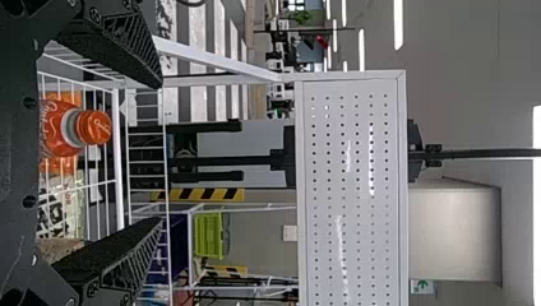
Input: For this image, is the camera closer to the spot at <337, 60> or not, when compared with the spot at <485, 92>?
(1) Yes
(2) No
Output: (2)
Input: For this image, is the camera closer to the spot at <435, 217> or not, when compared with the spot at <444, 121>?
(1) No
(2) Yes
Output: (2)
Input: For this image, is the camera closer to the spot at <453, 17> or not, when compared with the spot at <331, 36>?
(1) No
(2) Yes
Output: (2)
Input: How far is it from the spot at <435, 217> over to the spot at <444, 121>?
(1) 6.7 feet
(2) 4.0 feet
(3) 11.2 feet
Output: (2)
